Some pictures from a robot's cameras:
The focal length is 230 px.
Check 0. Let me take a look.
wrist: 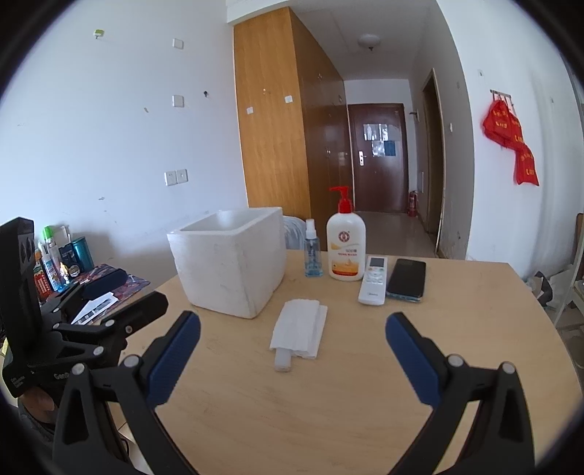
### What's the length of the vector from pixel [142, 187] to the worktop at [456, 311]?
1.402 meters

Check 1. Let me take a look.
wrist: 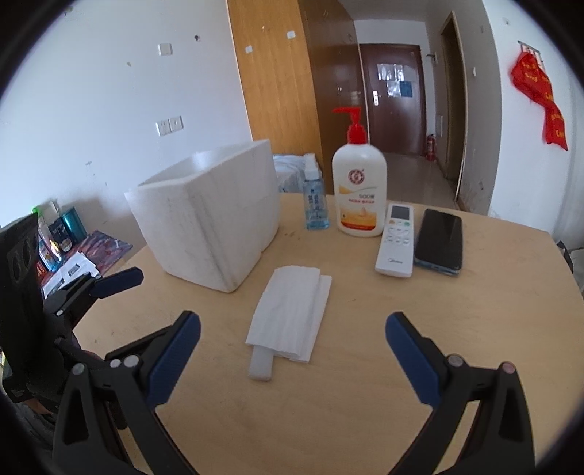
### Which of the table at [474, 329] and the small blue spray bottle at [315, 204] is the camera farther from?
the small blue spray bottle

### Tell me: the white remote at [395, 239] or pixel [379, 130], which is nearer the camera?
the white remote at [395, 239]

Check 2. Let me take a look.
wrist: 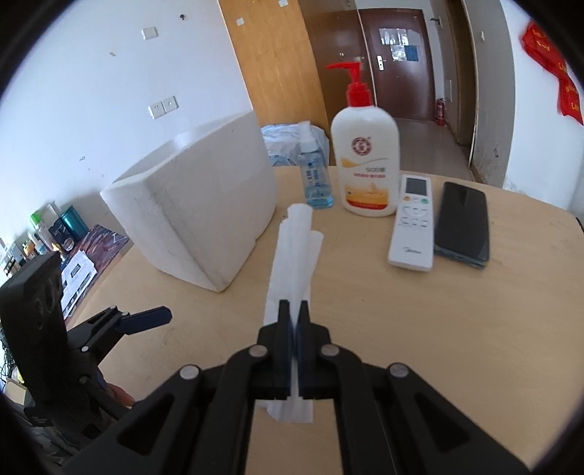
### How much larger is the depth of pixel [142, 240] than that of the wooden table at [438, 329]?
0.088 meters

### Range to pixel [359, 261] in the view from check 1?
0.306 meters

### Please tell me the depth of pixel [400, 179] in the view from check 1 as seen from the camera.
2.451 meters

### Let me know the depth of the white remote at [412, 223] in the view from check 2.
0.235 meters

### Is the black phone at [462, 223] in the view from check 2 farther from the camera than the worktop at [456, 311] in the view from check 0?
nope

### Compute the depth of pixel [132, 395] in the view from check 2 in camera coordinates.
0.169 meters

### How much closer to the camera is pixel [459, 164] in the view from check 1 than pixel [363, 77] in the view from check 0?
0.935 meters

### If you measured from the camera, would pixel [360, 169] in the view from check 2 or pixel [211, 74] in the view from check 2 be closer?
pixel [360, 169] in the view from check 2

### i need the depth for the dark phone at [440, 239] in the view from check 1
0.292 meters

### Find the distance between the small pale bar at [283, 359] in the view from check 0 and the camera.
0.280 meters

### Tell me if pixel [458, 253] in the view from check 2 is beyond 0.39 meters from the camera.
nope

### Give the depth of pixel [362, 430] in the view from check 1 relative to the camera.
0.134 meters

